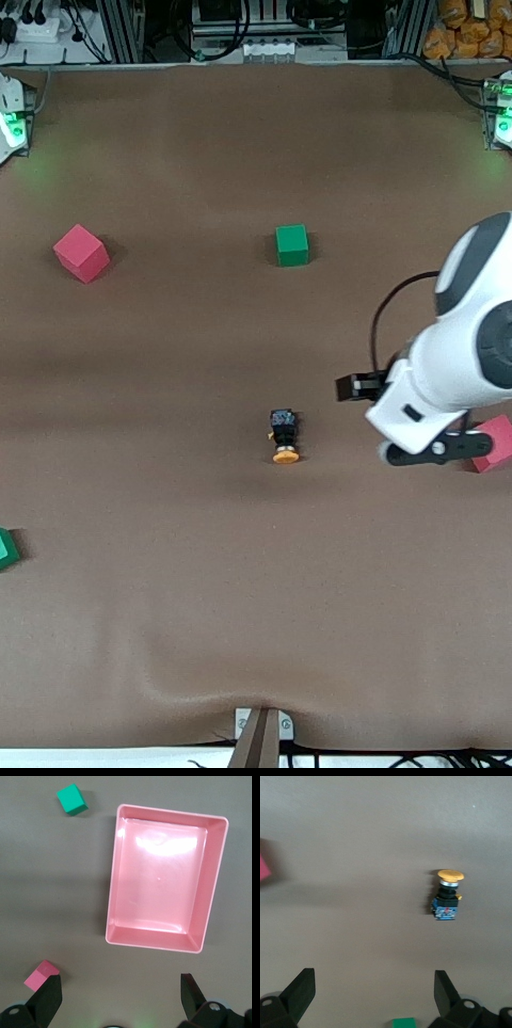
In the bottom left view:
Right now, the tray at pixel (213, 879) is 38.3 centimeters from the gripper tips.
